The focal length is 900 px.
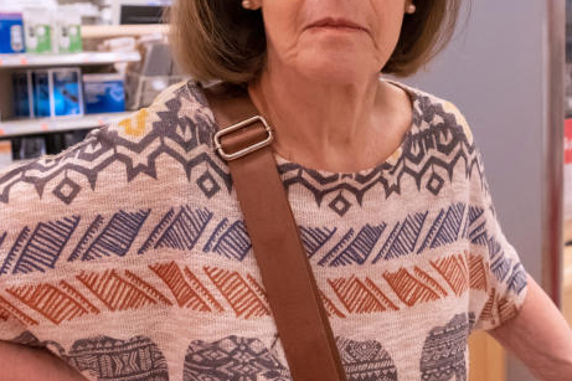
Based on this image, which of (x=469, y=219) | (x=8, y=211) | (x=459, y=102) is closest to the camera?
(x=8, y=211)

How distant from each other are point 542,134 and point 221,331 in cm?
110

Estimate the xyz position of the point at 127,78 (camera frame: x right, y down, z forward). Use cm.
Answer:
(-104, -73, 591)

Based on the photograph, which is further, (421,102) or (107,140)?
(421,102)

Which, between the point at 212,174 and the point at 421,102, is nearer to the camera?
the point at 212,174

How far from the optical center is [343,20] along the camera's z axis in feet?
3.48

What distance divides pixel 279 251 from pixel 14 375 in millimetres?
341

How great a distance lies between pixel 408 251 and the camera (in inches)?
44.7

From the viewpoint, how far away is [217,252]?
1.05 meters

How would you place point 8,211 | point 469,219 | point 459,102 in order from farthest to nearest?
point 459,102, point 469,219, point 8,211

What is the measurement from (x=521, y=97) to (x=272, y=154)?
99 cm

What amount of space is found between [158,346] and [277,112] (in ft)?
1.07

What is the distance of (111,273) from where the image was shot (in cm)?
105

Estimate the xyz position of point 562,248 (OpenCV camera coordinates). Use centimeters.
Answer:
(60, 13, 192)

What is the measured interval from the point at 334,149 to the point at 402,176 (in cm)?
10

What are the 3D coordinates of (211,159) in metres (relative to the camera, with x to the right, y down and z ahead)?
(-0.09, -0.04, 1.07)

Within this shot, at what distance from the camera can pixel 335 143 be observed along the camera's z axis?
1.16 m

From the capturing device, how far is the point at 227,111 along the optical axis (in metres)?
1.11

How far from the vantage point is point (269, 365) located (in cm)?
104

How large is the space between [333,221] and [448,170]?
0.22m

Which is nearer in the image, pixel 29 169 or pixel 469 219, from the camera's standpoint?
pixel 29 169

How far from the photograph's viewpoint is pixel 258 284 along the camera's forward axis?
1.05 metres

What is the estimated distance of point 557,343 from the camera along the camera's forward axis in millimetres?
1342
